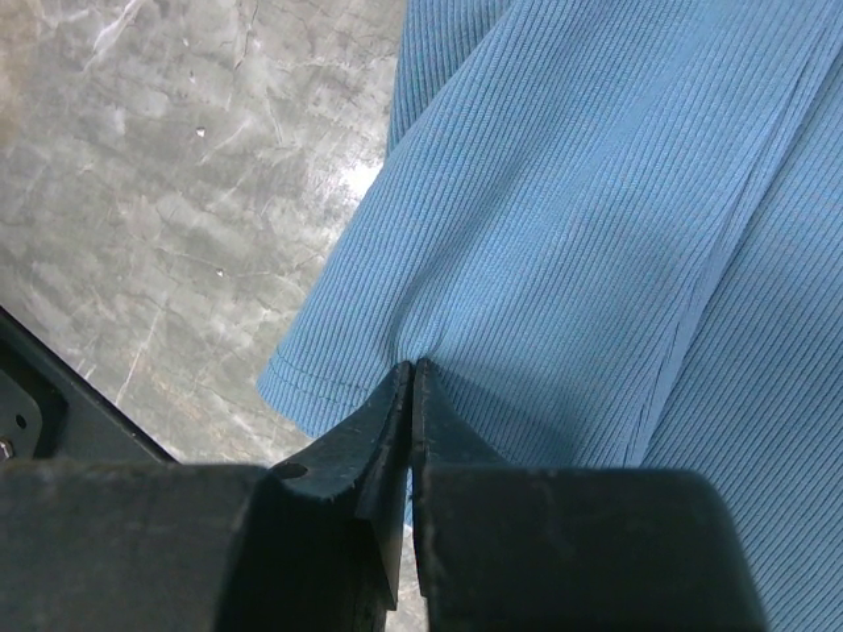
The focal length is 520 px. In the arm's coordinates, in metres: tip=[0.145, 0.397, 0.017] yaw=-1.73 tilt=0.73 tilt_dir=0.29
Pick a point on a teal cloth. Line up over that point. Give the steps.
Teal cloth: pixel (596, 227)
Where the gripper would land: (415, 376)
Gap right in the picture: about 0.048 m
Gap up in the picture: about 0.043 m
Picture right, in the arm's axes = (cos(yaw), sin(yaw)) = (cos(-1.73), sin(-1.73)) = (-0.159, -0.987)
Picture up, in the arm's axes = (-sin(yaw), cos(yaw)) = (0.987, -0.159)
Move = gap right * picture right + gap up * picture up = 0.048 * (-0.159, -0.987) + 0.043 * (0.987, -0.159) = (0.035, -0.054) m
Goal = tip + move = (0.145, 0.397) + (0.035, -0.054) = (0.180, 0.343) m
Length of the move = sqrt(0.035^2 + (-0.054)^2) = 0.064 m
Lined up to begin with (within 0.02 m)? 0.064 >= 0.02, so no
